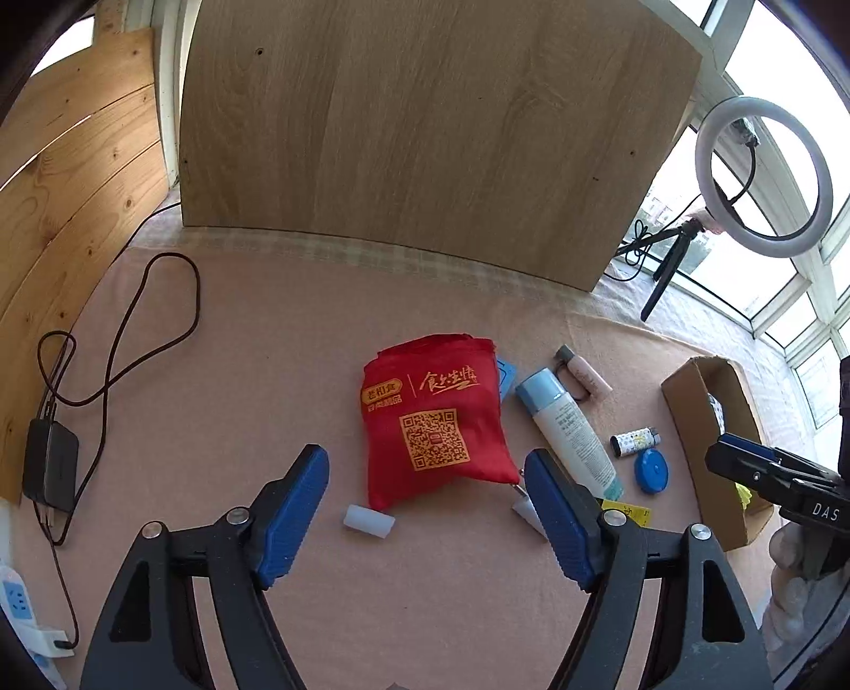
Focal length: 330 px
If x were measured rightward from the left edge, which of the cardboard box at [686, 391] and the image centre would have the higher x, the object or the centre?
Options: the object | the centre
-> the object
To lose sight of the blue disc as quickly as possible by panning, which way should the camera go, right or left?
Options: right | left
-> left
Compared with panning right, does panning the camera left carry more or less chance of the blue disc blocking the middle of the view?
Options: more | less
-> less
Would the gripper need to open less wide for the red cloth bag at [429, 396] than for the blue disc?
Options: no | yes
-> no
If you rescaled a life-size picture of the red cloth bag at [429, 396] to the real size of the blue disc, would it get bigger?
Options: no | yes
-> no
